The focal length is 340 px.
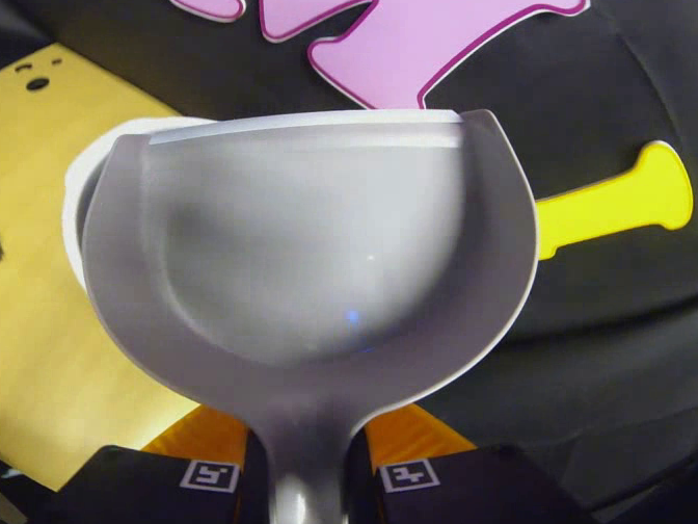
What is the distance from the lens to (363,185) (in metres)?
0.160

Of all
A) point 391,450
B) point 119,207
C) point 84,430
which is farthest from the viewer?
point 84,430

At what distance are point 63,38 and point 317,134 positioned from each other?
2.575 feet

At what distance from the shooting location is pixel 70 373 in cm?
31.8

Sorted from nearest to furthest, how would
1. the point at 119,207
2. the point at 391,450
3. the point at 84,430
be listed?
the point at 391,450 < the point at 119,207 < the point at 84,430

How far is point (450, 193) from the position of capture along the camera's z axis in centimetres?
16.3

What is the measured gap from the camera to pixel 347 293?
0.515 feet

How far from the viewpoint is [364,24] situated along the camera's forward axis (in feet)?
0.831

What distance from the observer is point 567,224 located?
0.371 m

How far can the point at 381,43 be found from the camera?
269 millimetres

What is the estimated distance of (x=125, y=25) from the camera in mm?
300

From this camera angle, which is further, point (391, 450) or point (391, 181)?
point (391, 181)

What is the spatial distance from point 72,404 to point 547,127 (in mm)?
718

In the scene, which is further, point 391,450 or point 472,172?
point 472,172

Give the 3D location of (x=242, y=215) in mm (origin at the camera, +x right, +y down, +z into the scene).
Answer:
(-52, -26, 157)

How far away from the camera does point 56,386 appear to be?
0.972ft

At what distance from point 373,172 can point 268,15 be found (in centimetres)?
29.5

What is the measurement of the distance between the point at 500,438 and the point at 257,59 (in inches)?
36.74

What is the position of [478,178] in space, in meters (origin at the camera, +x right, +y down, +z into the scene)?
(0.070, -0.048, 0.162)

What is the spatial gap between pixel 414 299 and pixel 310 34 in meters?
0.333

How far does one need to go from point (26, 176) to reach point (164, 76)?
1.026ft

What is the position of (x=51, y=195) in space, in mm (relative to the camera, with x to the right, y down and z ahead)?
(-469, -110, 359)

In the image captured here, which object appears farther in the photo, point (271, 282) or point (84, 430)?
point (84, 430)
